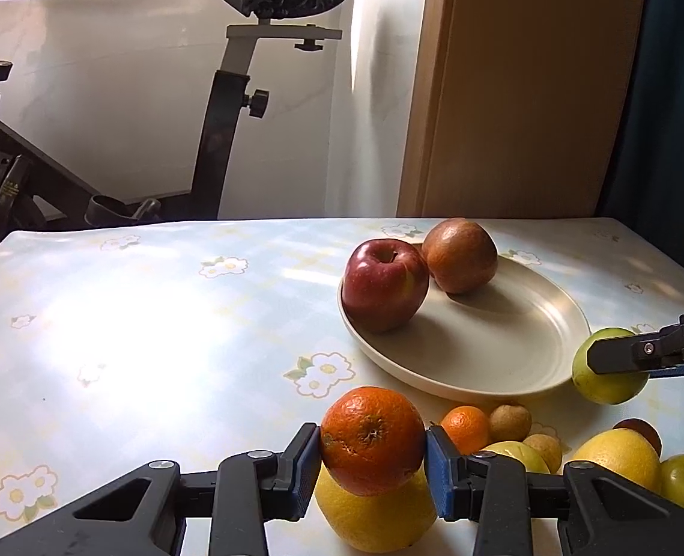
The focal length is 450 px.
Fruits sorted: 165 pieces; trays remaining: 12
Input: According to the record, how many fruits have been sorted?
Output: 165 pieces
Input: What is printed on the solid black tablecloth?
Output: The tablecloth is pale, with printed flowers.
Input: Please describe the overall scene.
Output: A table with a pale floral covering holds a round plate and an assortment of fruit, while a dark gripper grasps an orange fruit in the foreground. Another gripper holds a green fruit at the right edge. Part of a piece of exercise equipment and a brown panel stand in the background.
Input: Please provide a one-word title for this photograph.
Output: Fruit
Input: Let me know the depth of the large yellow citrus at (379, 523). I need it in centimeters.
Output: approximately 16.5 cm
Input: Of the small orange mandarin at (466, 430) and the spot at (420, 66), which has the smaller depth?
Output: the small orange mandarin at (466, 430)
